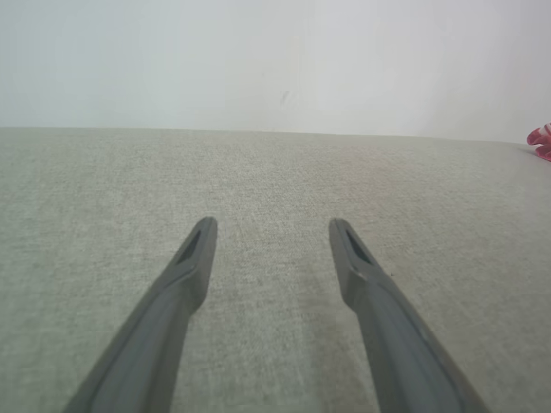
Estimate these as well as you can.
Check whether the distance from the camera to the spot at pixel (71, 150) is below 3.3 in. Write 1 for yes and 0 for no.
0
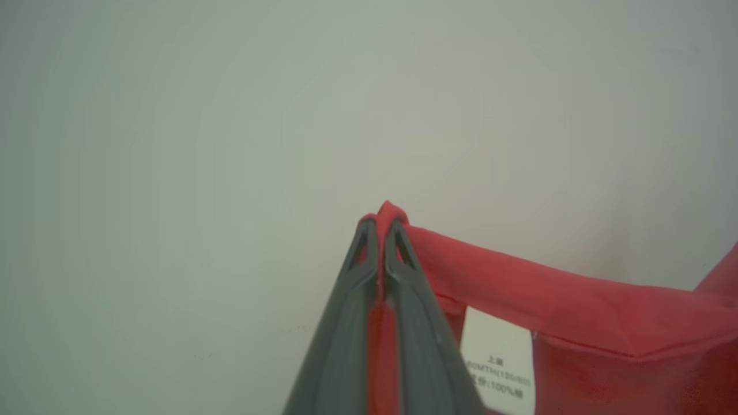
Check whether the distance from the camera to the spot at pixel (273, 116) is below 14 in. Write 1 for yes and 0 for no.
1
